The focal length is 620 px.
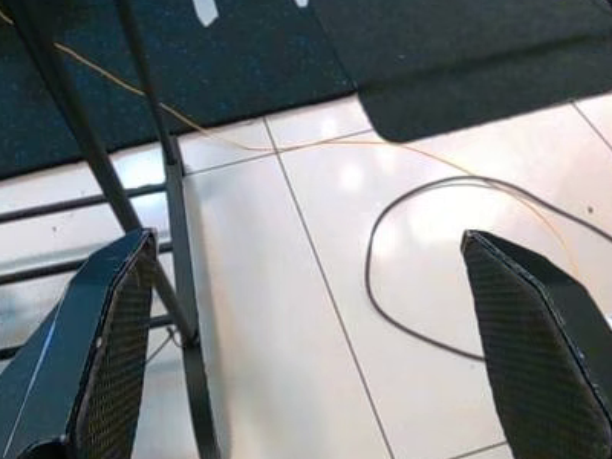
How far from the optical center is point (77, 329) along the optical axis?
0.267 ft

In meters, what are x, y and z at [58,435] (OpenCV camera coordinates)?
(-0.027, 0.022, 0.068)

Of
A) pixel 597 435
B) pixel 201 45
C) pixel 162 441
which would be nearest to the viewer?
pixel 597 435

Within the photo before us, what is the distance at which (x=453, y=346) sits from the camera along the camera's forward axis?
91.1 cm

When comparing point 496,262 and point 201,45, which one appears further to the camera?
point 201,45

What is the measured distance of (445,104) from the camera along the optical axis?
116.5 cm

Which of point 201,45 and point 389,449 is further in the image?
point 201,45

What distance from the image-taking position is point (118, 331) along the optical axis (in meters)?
0.086

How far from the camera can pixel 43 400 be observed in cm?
7.2

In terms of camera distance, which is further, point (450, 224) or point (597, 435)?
point (450, 224)

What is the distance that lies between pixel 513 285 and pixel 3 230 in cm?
104.5

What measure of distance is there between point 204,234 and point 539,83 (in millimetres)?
700

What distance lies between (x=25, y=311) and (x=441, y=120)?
77.7 centimetres

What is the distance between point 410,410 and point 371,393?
5.5cm

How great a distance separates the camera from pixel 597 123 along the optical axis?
1146 millimetres

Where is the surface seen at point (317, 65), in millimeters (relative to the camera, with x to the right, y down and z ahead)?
(23, -328, 1214)

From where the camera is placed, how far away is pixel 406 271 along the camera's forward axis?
0.976 meters

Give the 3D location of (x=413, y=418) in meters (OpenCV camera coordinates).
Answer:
(0.141, 0.246, 0.859)

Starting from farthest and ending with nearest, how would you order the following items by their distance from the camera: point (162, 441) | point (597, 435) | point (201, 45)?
point (201, 45) > point (162, 441) > point (597, 435)

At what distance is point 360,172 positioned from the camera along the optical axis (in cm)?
108.0

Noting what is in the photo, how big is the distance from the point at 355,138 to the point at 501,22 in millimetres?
443

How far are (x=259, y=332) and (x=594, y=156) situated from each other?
25.77 inches

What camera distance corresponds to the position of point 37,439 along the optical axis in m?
0.067
